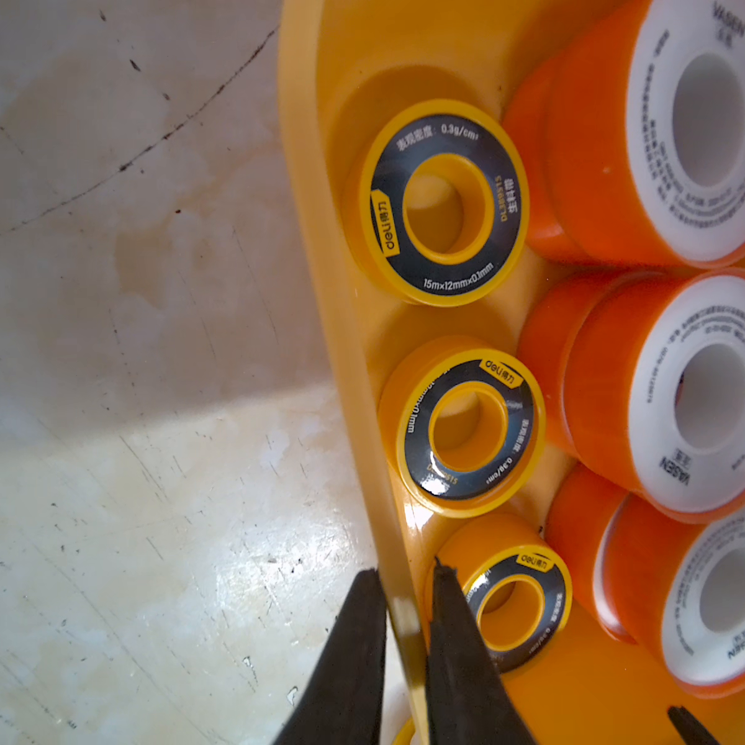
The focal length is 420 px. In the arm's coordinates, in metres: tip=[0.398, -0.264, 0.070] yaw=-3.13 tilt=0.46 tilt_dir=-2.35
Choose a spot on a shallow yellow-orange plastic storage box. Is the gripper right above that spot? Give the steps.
Shallow yellow-orange plastic storage box: pixel (315, 194)
Spot straight below the gripper: (399, 596)
Offset right in the picture: about -0.018 m
Offset up in the picture: about 0.078 m
Picture right, in the arm's axes = (cos(yaw), sin(yaw)) = (cos(-3.13), sin(-3.13)) = (-1.000, -0.012)
Picture up, in the arm's axes = (-sin(yaw), cos(yaw)) = (0.012, -1.000)
Move = offset right * picture right + offset up * picture up = -0.018 * (-1.000, -0.012) + 0.078 * (0.012, -1.000) = (0.019, -0.078) m
New position = tip + move = (0.398, -0.264) + (0.019, -0.078) = (0.417, -0.342) m
Length of the move = sqrt(0.019^2 + (-0.078)^2) = 0.080 m
Lined up (within 0.02 m)? 0.080 >= 0.02, so no
